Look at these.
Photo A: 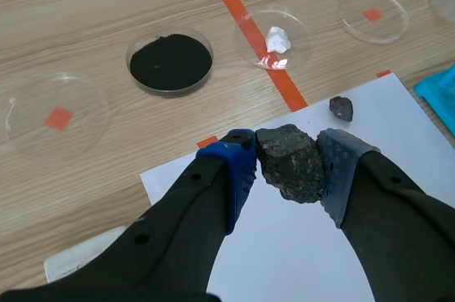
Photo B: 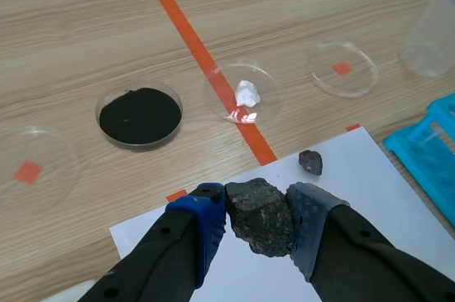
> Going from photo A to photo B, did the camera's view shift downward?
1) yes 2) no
2
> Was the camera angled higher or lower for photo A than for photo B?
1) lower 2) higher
1
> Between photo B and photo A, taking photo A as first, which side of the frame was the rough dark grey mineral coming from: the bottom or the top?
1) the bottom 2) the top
2
